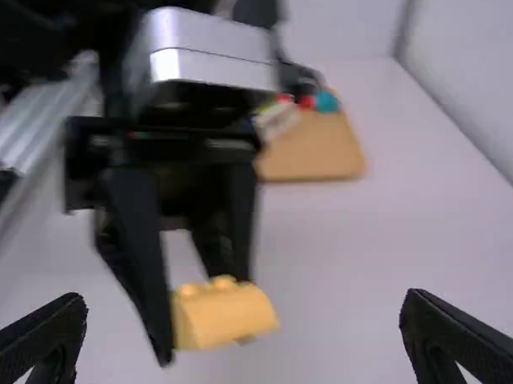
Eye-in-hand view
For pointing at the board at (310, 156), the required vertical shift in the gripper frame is down.
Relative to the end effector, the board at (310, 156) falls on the right.
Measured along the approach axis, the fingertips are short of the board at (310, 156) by 0.409 metres.
